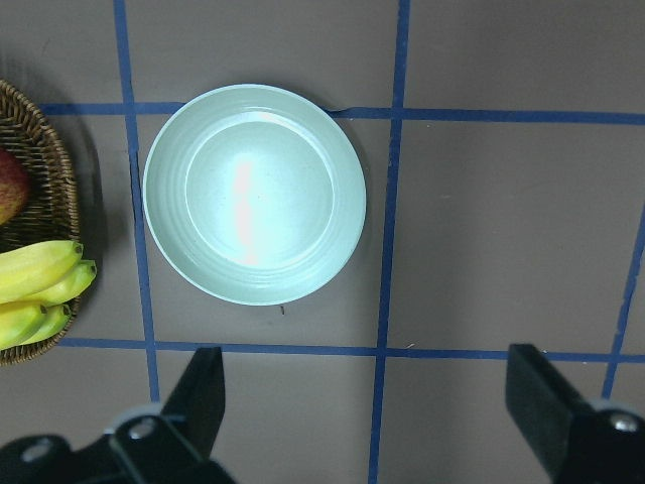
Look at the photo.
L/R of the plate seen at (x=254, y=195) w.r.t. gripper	left
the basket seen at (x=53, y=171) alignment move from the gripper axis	left by 267 mm / up by 45 mm
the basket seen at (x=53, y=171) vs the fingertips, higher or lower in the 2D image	higher
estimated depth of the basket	424 mm
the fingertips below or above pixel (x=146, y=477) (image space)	above
